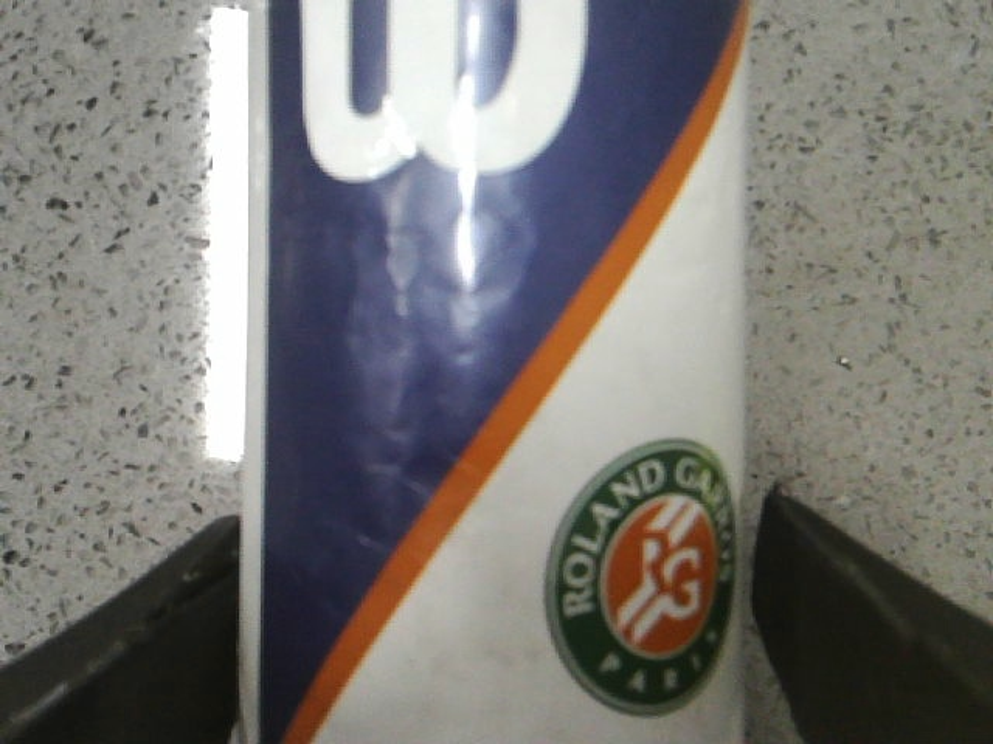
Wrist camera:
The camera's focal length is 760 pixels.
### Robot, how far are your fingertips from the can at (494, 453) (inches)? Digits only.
1.8

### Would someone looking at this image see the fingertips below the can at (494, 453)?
yes

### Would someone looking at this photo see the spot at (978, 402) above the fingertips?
yes

